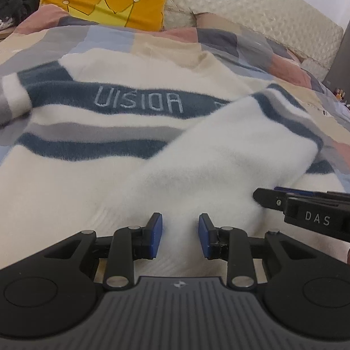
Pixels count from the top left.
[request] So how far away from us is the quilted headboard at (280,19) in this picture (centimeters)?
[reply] ~87.7cm
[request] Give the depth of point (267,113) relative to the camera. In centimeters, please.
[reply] ~31.6cm
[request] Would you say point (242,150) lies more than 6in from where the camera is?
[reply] Yes
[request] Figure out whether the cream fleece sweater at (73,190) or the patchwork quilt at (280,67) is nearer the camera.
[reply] The cream fleece sweater
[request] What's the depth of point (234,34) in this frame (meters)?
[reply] ~0.726m
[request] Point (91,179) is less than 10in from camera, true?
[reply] Yes
